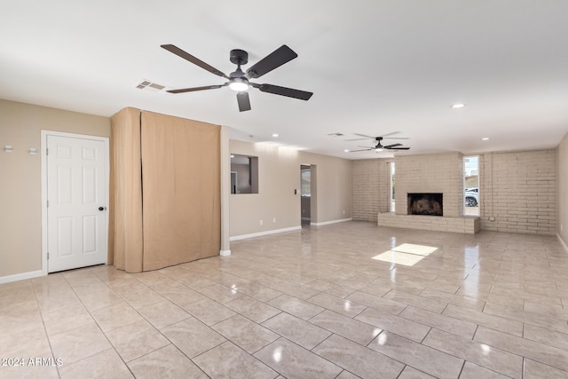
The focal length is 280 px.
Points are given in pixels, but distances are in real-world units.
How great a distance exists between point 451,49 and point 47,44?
338 centimetres

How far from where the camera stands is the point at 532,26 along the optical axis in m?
1.96

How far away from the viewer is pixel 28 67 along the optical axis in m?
2.73

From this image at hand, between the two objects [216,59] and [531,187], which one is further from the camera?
[531,187]

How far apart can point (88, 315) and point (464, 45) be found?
4255 millimetres

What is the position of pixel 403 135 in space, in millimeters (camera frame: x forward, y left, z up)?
(5918, -2559, 1160)

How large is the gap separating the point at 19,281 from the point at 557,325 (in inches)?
245

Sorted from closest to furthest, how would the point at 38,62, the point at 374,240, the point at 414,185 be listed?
the point at 38,62
the point at 374,240
the point at 414,185

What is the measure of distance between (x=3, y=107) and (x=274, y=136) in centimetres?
431

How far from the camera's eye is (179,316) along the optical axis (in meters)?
2.74

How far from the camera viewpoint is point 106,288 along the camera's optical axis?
3.50m

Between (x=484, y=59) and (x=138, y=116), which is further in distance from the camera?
(x=138, y=116)

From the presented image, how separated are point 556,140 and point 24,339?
30.9ft

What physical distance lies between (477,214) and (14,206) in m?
11.1

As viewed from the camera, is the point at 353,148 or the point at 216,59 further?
the point at 353,148

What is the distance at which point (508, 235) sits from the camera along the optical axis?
735cm

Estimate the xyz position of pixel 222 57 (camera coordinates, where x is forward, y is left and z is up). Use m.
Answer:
(2.48, 0.55, 1.19)

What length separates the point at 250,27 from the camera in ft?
6.66

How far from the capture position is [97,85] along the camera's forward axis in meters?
3.19

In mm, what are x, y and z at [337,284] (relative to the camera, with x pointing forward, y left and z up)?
(3619, -704, -1245)

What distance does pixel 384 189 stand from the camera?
402 inches

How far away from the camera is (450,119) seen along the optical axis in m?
4.53

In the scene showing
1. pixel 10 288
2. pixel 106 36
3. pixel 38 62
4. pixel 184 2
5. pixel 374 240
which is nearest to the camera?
pixel 184 2
